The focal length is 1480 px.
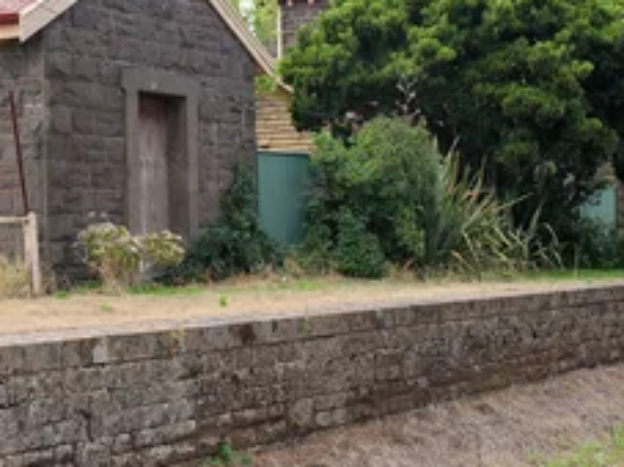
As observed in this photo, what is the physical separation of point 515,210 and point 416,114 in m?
2.05

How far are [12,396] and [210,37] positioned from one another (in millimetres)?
10588

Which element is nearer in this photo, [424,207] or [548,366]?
[548,366]

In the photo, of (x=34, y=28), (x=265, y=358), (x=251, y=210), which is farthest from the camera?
(x=251, y=210)

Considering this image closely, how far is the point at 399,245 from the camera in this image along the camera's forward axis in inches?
729

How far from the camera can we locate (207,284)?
1641 centimetres

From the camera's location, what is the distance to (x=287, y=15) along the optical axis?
110ft

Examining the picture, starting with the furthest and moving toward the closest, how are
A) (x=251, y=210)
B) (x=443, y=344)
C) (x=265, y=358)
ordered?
1. (x=251, y=210)
2. (x=443, y=344)
3. (x=265, y=358)

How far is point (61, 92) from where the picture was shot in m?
15.5

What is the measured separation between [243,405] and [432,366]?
9.31 ft

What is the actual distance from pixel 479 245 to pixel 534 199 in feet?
10.4

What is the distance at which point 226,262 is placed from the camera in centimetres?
1738

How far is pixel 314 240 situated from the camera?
60.1 feet

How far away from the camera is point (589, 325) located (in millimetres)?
15366

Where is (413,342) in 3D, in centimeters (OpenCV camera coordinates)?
(82, 87, 1190)

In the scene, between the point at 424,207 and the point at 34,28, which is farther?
the point at 424,207

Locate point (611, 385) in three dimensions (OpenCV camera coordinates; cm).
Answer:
(307, 157, 1499)

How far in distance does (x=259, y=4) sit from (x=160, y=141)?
24.1 meters

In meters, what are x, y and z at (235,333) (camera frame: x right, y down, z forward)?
(-0.49, 0.65, 9.71)

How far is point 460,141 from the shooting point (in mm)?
21642

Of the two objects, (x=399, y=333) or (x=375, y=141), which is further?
(x=375, y=141)

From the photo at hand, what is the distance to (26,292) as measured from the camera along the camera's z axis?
46.6 feet

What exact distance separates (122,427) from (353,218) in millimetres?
9933
